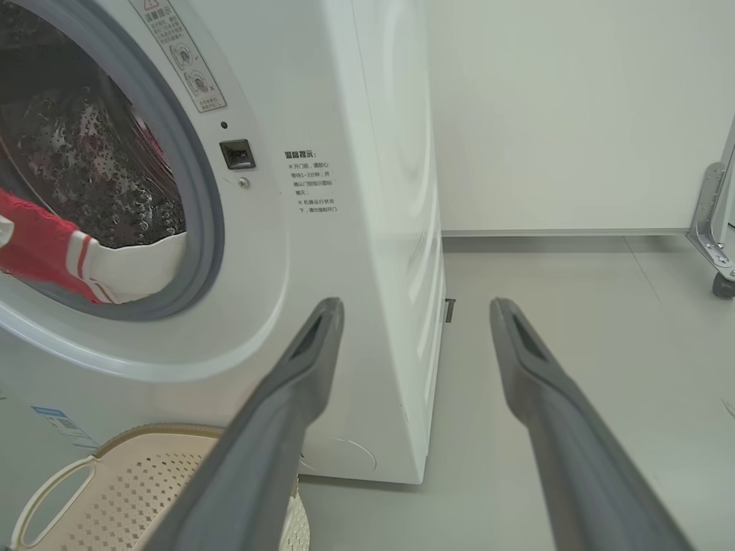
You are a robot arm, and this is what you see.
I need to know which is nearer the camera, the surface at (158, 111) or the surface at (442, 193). The surface at (158, 111).
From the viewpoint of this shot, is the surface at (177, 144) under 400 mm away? Yes.
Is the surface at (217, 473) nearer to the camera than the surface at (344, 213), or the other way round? The surface at (217, 473).
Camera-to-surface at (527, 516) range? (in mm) Around 421 mm.
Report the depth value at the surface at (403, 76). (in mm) Around 399 mm.
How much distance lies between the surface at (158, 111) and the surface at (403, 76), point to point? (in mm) Around 235 mm.
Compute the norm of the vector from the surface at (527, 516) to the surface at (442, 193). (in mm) Around 677 mm.
